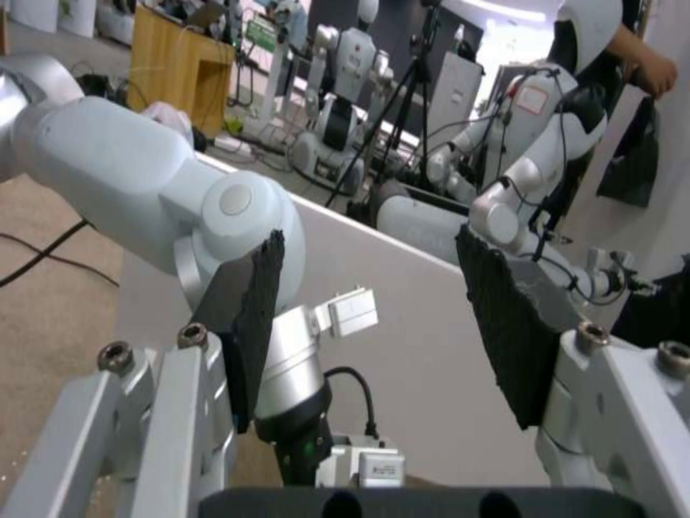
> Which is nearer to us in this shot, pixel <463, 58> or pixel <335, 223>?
pixel <335, 223>
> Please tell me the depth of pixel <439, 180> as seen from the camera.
~4.7 ft
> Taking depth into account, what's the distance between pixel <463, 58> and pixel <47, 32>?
~10.2 ft
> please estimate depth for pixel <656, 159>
~5.1 ft
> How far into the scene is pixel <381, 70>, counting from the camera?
~8.1 ft
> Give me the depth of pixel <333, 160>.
~7.9 ft
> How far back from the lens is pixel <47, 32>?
~8.5 ft
